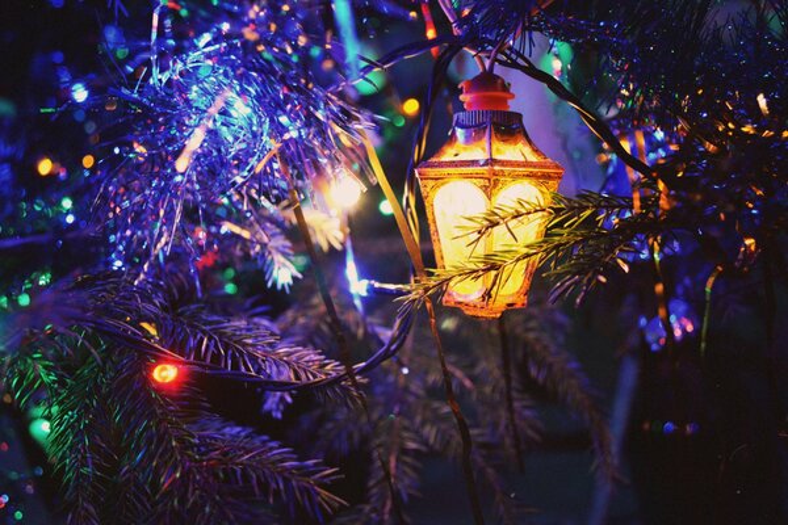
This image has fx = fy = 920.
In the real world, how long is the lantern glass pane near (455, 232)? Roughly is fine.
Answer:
3cm.
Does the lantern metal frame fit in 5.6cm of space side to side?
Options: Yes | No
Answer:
Yes
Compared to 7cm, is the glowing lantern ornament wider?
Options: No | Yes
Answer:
No
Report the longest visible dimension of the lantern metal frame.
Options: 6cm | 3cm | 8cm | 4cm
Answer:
6cm
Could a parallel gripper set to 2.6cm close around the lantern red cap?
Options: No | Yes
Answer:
Yes
